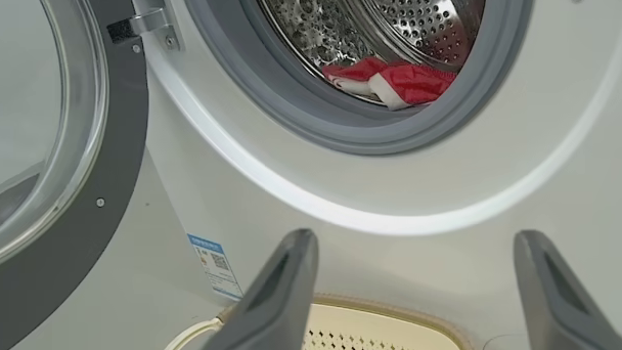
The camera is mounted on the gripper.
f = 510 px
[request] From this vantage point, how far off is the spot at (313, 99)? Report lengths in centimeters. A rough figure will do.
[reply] 51 centimeters
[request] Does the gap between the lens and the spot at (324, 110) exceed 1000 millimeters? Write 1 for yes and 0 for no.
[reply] 0
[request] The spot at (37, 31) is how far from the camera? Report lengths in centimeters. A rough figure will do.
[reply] 44 centimeters
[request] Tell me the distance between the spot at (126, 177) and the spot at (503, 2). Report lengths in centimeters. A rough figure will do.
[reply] 36 centimeters
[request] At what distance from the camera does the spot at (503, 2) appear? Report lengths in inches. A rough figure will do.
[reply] 13 inches
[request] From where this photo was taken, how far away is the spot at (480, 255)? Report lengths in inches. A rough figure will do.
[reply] 17 inches
